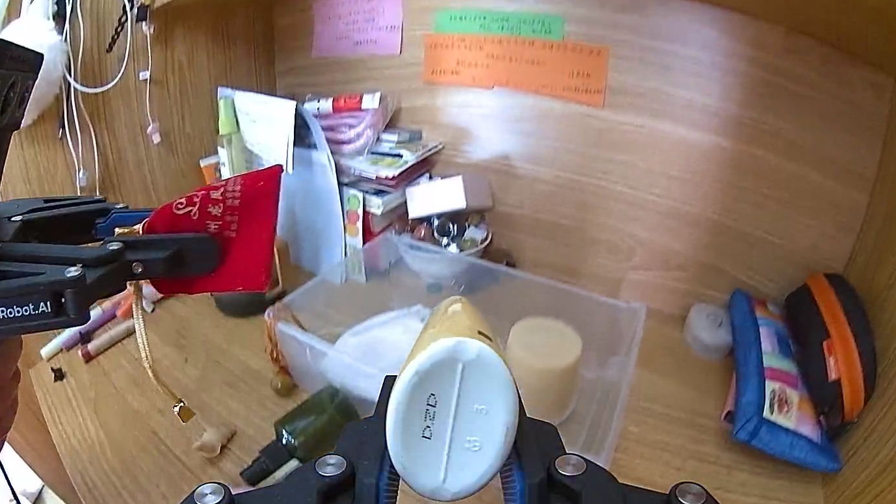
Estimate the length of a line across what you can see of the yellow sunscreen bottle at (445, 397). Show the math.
Real size ≈ 2.7 cm
Opposite edges: (400, 374), (515, 433)
Size in the image = √((515 − 400)² + (433 − 374)²) = 129 px
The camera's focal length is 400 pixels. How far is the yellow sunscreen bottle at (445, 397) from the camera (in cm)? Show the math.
Distance from the camera = focal length × real size / size in the image = 400 × 2.7 / 129 = 8.4 cm
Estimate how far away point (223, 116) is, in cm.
38.9
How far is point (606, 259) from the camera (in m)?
0.43
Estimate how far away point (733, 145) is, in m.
0.30
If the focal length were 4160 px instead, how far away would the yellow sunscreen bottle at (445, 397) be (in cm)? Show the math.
Distance from the camera = focal length × real size / size in the image = 4160 × 2.7 / 129 = 87.1 cm
